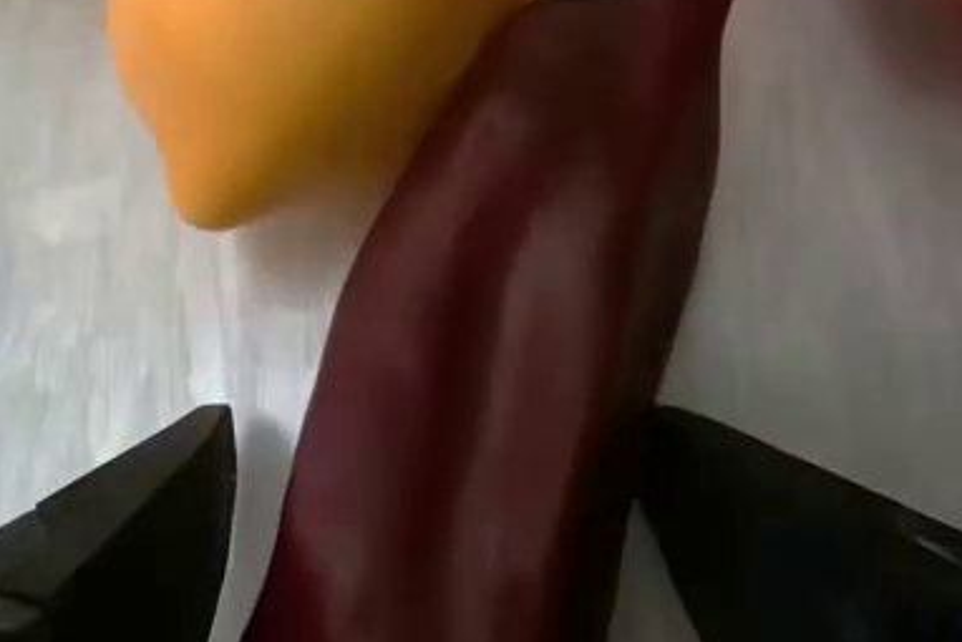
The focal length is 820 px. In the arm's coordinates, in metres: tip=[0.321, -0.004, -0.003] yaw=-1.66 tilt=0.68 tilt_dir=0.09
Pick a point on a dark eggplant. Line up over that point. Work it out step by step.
Dark eggplant: pixel (522, 323)
Going straight down, the gripper lands at: (441, 446)
Error right in the image ≈ 0.010 m
Error up in the image ≈ 0.008 m
Image right, in the arm's axes = (cos(yaw), sin(yaw)) = (cos(-1.66), sin(-1.66)) = (-0.089, -0.996)
Image up, in the arm's axes = (-sin(yaw), cos(yaw)) = (0.996, -0.089)
Move = error right · image right + error up · image up = 0.010 · (-0.089, -0.996) + 0.008 · (0.996, -0.089) = (0.007, -0.011) m
New position = tip + move = (0.321, -0.004) + (0.007, -0.011) = (0.328, -0.015) m
Distance to move = √(0.007² + (-0.011)²) = 0.013 m
Lined up already (within 0.02 m)? 0.013 < 0.02, so yes
